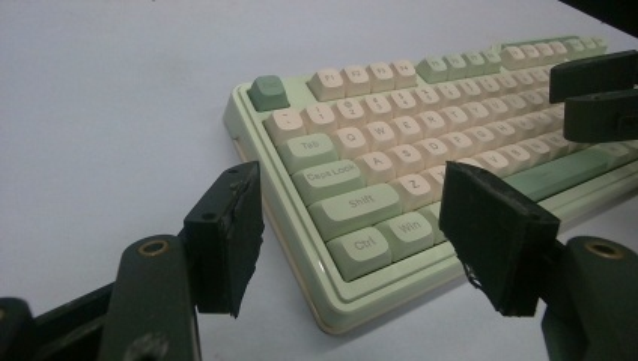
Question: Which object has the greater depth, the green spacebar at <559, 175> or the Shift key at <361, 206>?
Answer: The green spacebar.

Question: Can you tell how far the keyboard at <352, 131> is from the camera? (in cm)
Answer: Approx. 17.3 cm.

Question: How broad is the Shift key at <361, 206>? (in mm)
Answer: Approx. 16 mm.

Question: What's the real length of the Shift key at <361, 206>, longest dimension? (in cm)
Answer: Approx. 4.0 cm.

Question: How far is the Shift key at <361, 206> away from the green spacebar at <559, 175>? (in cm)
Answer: Approx. 12.1 cm.

